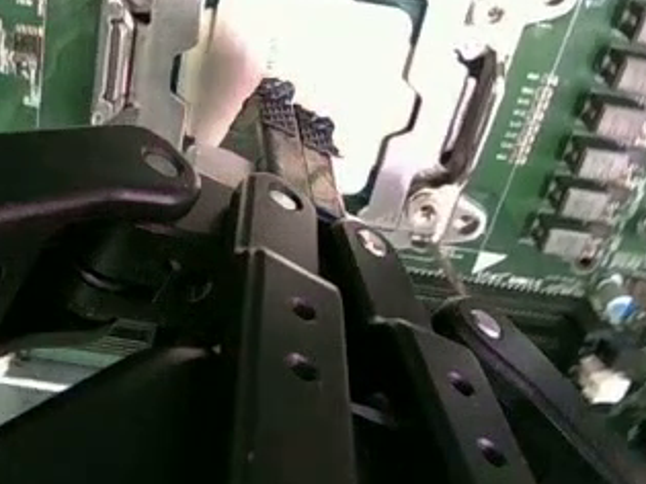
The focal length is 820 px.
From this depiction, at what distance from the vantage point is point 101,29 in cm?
15.8

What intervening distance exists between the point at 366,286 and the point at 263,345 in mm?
33

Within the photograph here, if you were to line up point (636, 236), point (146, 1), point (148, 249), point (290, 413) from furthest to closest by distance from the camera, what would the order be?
point (636, 236)
point (146, 1)
point (148, 249)
point (290, 413)

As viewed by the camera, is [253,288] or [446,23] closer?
[253,288]

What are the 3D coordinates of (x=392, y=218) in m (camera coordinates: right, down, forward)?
(0.015, -0.005, 0.186)

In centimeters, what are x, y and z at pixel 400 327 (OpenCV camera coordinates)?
(0.9, 1.0, 10.4)

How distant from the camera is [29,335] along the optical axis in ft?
0.324

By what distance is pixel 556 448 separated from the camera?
10.7cm

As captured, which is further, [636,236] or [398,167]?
[636,236]

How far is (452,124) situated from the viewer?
17.6 cm

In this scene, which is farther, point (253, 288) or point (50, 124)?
point (50, 124)

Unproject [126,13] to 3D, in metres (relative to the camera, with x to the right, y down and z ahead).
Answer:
(-0.039, -0.045, 0.156)

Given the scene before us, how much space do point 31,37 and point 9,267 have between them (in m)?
0.088

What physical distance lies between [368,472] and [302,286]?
2.3 centimetres

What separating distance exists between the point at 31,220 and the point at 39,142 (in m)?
0.017

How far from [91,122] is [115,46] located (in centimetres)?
2.2

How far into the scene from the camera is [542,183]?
0.632ft

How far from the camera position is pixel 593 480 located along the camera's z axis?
0.103 m

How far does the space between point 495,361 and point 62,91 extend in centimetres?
10.8

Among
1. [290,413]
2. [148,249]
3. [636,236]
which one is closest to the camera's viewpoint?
[290,413]

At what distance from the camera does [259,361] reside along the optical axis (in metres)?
0.080

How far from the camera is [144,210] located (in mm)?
106

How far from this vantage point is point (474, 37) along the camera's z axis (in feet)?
0.551
